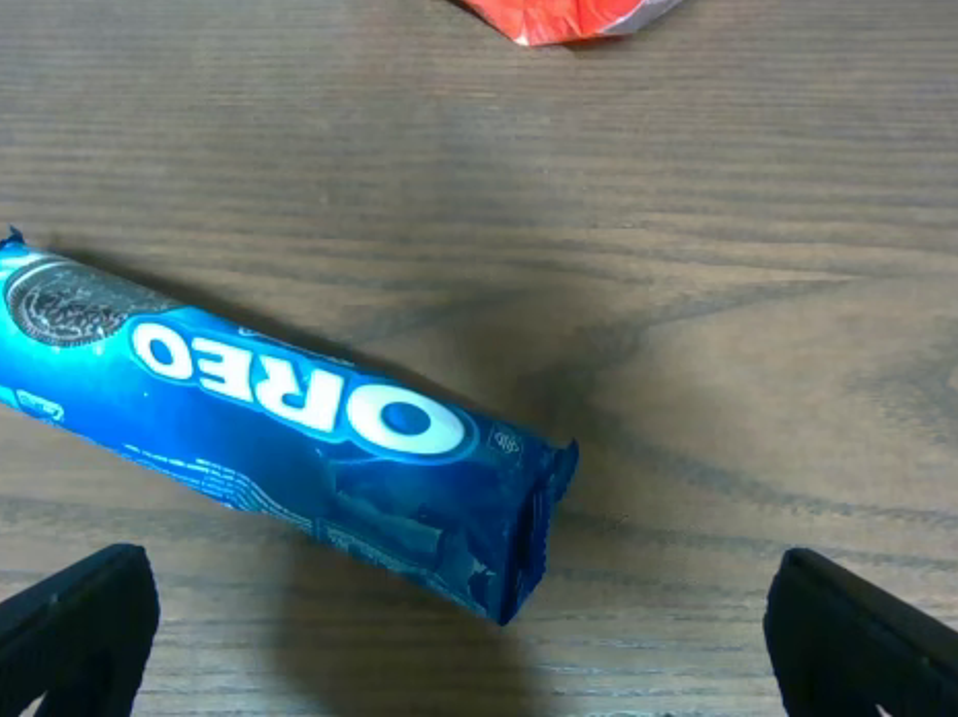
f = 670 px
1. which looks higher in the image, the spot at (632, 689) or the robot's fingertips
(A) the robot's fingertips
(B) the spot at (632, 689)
(A) the robot's fingertips
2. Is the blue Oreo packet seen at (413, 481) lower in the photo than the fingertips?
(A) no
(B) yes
(A) no
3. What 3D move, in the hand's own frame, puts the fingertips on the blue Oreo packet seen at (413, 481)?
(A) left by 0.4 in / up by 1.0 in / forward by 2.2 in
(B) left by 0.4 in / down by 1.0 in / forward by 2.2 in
(B) left by 0.4 in / down by 1.0 in / forward by 2.2 in
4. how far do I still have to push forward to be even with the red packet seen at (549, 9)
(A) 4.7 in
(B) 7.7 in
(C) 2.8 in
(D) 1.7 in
(B) 7.7 in
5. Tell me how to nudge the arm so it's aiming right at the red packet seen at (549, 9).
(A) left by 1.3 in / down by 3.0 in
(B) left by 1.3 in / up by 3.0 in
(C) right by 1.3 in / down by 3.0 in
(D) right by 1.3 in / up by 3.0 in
(D) right by 1.3 in / up by 3.0 in
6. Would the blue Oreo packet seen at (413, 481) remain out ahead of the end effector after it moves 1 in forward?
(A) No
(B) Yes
(B) Yes
